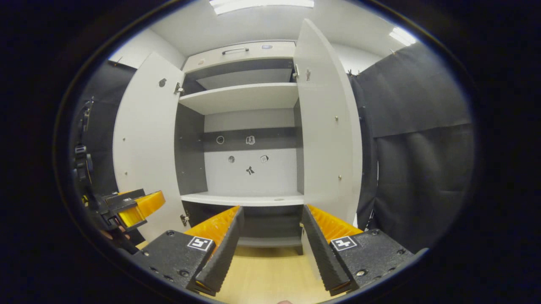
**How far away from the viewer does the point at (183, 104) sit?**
197 millimeters

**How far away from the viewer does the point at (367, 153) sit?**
356 millimeters

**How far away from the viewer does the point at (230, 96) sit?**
207 millimeters

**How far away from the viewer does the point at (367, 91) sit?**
328 millimeters

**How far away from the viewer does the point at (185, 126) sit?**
217 millimeters

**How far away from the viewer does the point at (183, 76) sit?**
172 millimeters

